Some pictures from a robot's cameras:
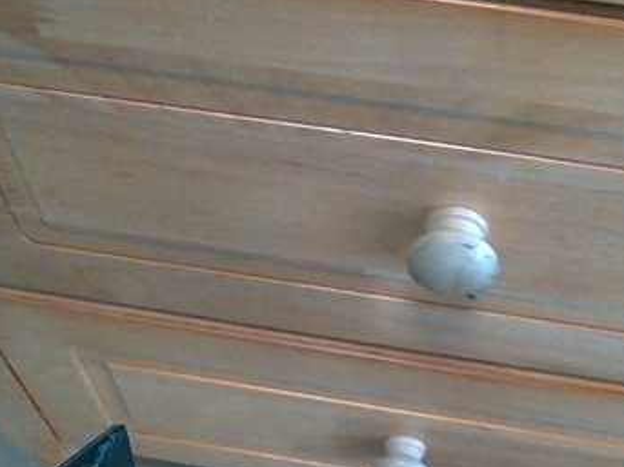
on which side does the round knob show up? Right.
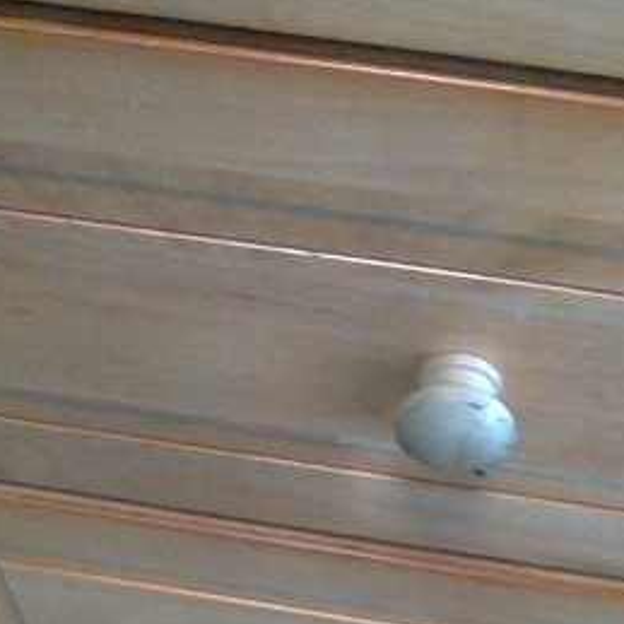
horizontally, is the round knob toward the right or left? Right.
